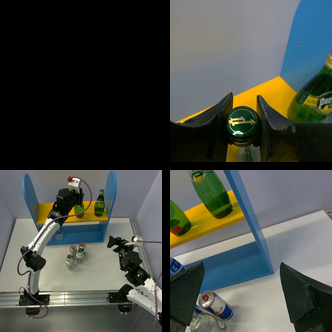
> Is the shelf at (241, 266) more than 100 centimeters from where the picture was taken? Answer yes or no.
no
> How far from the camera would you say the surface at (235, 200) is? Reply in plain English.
Around 38.9 centimeters.
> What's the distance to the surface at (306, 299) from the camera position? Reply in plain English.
The depth is 8.4 centimeters.
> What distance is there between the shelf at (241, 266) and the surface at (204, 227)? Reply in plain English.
26.9 centimeters or so.
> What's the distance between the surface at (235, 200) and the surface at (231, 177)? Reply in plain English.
13.4 centimeters or so.
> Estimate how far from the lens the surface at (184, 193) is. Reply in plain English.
Roughly 56.9 centimeters from the viewpoint.
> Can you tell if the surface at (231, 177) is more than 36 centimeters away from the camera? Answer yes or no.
no
